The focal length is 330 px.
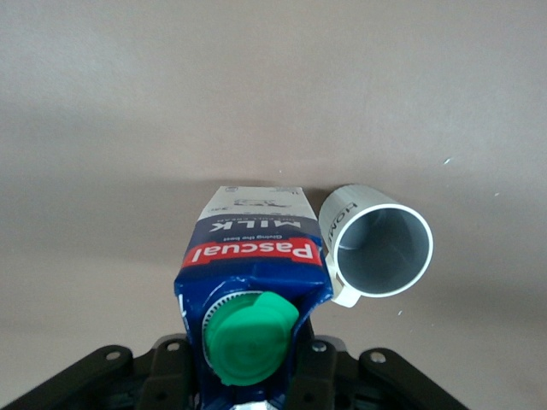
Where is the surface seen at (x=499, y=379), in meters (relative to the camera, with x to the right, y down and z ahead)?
(0.284, 0.218, 0.418)

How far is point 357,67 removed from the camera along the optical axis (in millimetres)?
317

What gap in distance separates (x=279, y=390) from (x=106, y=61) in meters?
0.318

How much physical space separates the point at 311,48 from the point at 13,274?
1.280 feet

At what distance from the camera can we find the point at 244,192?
213 mm

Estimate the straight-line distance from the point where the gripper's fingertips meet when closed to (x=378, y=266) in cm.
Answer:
17.8

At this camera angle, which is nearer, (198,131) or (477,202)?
(198,131)

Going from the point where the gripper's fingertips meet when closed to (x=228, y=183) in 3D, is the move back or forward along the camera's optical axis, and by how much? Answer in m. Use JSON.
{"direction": "forward", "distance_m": 0.175}

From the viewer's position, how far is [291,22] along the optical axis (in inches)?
11.98

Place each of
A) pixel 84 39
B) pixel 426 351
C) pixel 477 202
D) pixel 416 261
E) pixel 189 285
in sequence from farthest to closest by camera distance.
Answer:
pixel 426 351 → pixel 477 202 → pixel 84 39 → pixel 416 261 → pixel 189 285

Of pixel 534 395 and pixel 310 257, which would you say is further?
pixel 534 395

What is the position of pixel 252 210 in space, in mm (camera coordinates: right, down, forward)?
(-13, 1, 179)

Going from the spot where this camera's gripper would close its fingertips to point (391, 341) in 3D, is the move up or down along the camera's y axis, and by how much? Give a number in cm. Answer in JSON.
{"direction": "down", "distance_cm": 9.7}

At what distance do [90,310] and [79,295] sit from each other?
0.021 m

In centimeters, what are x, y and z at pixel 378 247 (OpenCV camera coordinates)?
(10.2, 3.9, 33.1)

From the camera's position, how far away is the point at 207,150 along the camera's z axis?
12.99 inches

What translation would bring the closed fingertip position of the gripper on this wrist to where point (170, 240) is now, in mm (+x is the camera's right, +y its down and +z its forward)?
(-102, -28, 188)

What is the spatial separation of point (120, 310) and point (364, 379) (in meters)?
0.339

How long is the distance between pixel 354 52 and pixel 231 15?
11.9 cm

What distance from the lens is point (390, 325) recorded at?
0.390 metres

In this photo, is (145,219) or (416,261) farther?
(145,219)

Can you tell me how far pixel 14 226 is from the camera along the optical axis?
1.120ft

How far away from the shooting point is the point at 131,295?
1.201 ft

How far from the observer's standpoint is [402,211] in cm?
27.3

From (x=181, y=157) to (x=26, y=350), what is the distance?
0.293 m

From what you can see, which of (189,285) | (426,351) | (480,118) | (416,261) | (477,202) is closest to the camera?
(189,285)

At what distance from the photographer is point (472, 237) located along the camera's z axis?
36.6cm
